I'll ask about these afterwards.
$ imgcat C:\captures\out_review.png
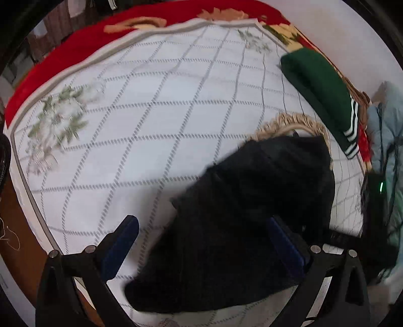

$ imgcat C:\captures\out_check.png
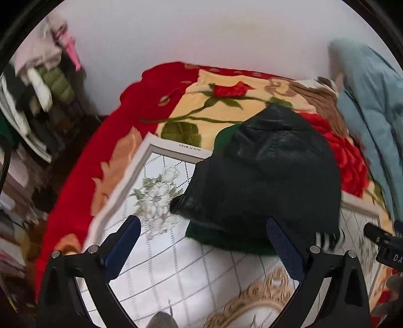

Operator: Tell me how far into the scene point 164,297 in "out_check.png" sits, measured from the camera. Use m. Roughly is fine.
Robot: 0.22 m
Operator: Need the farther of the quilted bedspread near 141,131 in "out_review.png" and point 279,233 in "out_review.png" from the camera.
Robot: The quilted bedspread near 141,131 in "out_review.png"
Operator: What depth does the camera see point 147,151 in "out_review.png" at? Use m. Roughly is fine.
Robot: 0.18 m
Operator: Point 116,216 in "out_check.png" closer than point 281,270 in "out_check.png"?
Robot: No
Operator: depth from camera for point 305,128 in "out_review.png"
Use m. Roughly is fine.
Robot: 0.26 m
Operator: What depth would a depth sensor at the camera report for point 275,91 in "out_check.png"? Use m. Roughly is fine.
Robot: 0.60 m
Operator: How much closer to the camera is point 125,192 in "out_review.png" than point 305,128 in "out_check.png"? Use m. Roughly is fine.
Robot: 0.09 m
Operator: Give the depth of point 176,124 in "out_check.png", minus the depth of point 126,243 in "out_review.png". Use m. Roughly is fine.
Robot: 0.40 m
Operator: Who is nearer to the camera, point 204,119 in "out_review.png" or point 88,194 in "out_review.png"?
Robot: Point 88,194 in "out_review.png"
